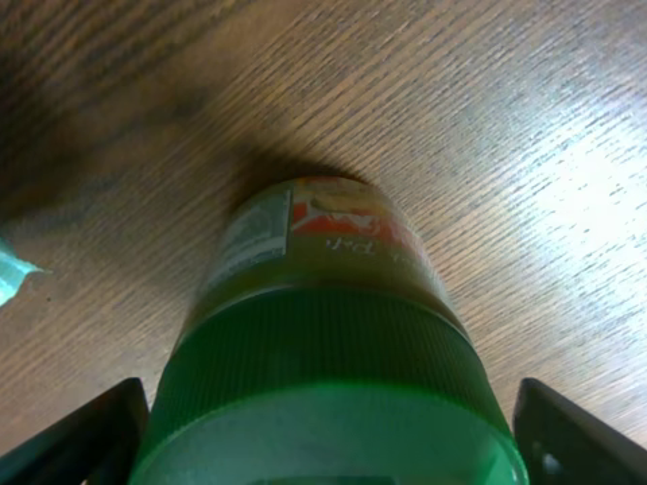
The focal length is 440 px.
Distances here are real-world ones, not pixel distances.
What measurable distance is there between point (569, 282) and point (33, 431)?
0.706ft

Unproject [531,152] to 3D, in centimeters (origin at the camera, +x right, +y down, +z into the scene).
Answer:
(6.3, -2.7, 13.0)

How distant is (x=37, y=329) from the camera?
15.4 centimetres

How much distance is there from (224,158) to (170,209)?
0.024 meters

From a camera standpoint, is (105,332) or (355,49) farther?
(105,332)

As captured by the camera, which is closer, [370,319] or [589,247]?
[370,319]

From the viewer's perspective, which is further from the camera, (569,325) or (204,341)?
(569,325)

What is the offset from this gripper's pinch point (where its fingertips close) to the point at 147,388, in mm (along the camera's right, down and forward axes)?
(-70, 22, 74)

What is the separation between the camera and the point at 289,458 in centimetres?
6.2

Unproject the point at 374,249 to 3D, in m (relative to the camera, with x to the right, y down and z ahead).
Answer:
(0.010, 0.001, 0.086)

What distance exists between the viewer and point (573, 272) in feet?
0.494

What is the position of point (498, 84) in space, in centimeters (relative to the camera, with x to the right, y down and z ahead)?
(4.9, -4.4, 12.0)

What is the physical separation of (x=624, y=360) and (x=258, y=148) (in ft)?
0.539

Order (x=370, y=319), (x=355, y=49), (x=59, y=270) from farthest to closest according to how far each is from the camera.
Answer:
(x=59, y=270) > (x=355, y=49) > (x=370, y=319)

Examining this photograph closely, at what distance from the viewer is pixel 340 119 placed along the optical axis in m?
0.124

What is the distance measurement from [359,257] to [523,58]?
0.080 meters

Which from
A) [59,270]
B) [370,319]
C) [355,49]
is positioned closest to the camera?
[370,319]

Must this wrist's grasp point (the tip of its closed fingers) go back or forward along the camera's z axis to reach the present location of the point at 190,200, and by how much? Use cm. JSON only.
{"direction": "forward", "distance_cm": 3.9}

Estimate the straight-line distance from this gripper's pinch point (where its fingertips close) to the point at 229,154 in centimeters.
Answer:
7.4

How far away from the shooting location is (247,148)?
0.127m

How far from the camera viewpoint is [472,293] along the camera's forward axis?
6.02 inches

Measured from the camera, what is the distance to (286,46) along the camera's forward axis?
0.114 m

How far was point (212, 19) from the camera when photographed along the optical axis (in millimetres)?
111

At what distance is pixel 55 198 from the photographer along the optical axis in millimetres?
132

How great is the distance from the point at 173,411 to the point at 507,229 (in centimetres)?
11.7

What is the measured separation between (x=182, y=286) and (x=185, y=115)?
57 mm

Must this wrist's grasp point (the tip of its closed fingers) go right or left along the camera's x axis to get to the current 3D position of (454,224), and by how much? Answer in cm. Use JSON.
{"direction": "right", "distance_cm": 4.0}
